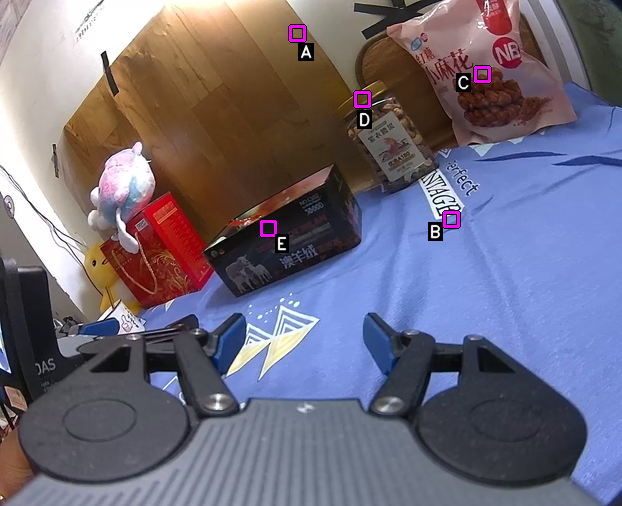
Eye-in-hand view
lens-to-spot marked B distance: 0.25 metres
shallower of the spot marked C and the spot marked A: The spot marked C
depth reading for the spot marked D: 0.37 metres
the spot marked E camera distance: 0.35 metres
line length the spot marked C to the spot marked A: 0.30 metres
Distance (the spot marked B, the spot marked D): 0.22 metres
